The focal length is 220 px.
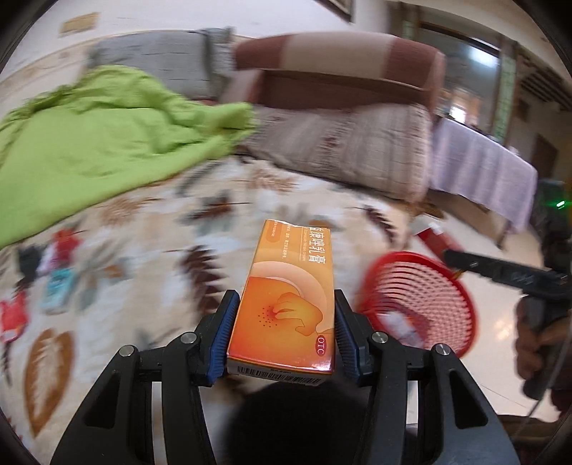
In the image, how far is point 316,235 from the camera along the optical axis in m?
0.143

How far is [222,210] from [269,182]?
0.146m

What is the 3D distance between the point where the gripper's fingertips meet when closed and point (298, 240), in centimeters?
3.5

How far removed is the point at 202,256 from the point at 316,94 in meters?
0.758

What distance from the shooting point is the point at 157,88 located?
20.43 inches

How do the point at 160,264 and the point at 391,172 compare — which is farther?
the point at 391,172

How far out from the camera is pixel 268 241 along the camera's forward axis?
13.3 centimetres

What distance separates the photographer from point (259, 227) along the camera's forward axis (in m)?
0.369

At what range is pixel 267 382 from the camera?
17.9cm

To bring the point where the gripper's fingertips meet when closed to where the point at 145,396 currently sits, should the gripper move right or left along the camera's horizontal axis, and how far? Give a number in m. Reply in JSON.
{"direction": "left", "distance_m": 0.050}

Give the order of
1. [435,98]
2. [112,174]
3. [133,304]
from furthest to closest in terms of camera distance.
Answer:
[435,98] → [112,174] → [133,304]

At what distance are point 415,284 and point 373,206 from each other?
8.06 inches

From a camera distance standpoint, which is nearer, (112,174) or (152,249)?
(152,249)

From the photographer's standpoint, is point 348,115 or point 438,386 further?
point 348,115

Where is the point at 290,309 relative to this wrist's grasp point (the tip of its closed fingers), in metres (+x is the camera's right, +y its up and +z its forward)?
(0.003, 0.002, -0.032)

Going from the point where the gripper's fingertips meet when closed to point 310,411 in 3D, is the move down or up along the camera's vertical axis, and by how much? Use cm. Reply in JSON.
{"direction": "down", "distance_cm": 12.5}

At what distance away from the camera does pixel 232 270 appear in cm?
28.2

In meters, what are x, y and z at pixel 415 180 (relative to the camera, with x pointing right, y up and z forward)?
(0.314, 0.138, 0.448)

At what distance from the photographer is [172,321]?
20.9 cm

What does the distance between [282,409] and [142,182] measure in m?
0.567

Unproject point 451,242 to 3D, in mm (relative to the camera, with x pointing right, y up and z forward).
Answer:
(171, -4, 179)

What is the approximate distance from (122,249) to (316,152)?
51.6cm

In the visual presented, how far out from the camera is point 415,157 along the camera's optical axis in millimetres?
443

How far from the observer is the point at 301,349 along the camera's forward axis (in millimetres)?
83

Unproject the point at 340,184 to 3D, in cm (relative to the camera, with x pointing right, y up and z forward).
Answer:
(14.5, 14.0, 54.8)

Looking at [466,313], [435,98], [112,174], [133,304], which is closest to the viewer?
[133,304]

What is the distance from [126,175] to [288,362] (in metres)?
0.588
